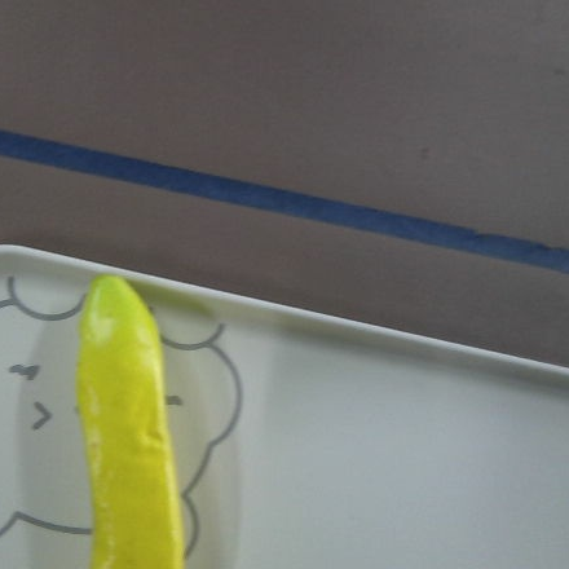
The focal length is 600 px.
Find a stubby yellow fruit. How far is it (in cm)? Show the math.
Location: (119, 380)
Endpoints: (83, 427), (166, 420)
Size in pixels = √((166 - 83)² + (427 - 420)²) = 83 px
Real size ≈ 2.8 cm
Distance from the camera = focal length × real size / size in pixels = 600 × 2.8 / 83 = 20.2 cm
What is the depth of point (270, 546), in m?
0.233
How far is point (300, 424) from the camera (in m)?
0.238
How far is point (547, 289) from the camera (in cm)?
25.4
